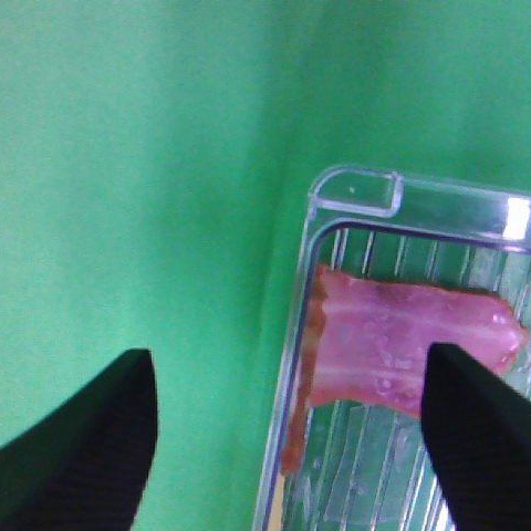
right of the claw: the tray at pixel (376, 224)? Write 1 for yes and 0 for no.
1

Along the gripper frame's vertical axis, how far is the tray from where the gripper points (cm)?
Go 3 cm up.

